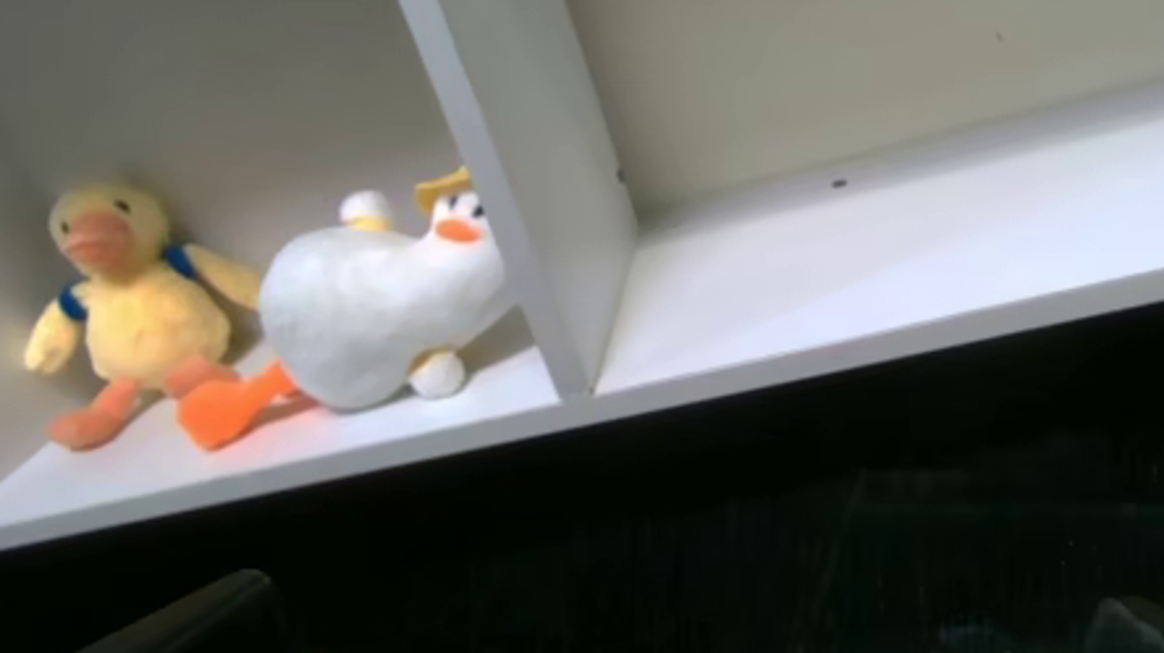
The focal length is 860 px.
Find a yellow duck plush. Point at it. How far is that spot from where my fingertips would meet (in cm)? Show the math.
Where the fingertips would meet: pixel (698, 597), depth ≈ 9.9 cm
Yellow duck plush: pixel (150, 313), depth ≈ 42.7 cm
Forward = object depth - fingertip depth = 42.7 - 9.9 = 32.8 cm
Right of the fingertips ≈ -27.3 cm
Down from the fingertips ≈ -4.0 cm
Distance = √(forward² + right² + down²) = √(32.8² + (-27.3)² + (-4.0)²) = 42.9 cm
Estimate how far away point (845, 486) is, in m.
0.370
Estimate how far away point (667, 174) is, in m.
0.488
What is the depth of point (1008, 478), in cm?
34.5
